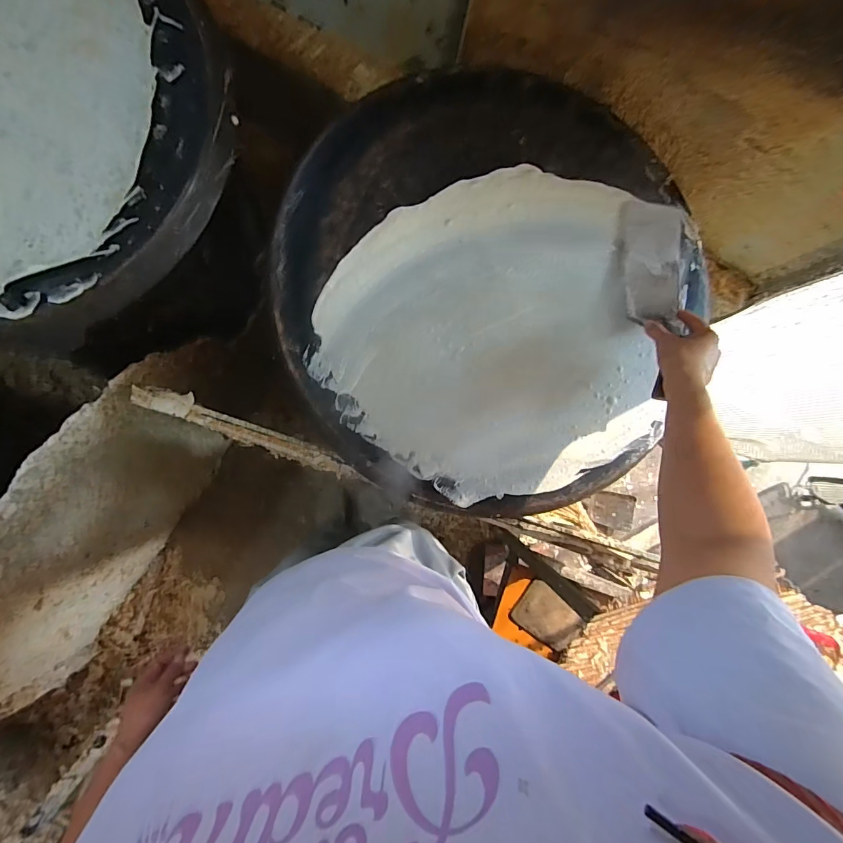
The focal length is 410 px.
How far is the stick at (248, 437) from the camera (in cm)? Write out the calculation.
Edges: (130, 392), (366, 480)
Actual size ≈ 38.8 cm
Apparent size = sqrt((366 - 130)^2 + (480 - 392)^2) = 252 px
Distance = focal length * actual size / apparent size = 410 * 38.8 / 252 = 63.1 cm
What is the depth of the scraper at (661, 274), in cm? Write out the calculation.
Edges: (655, 203), (644, 324)
Actual size ≈ 16.6 cm
Apparent size = sqrt((655 - 644)^2 + (324 - 203)^2) = 121 px
Distance = focal length * actual size / apparent size = 410 * 16.6 / 121 = 56.2 cm
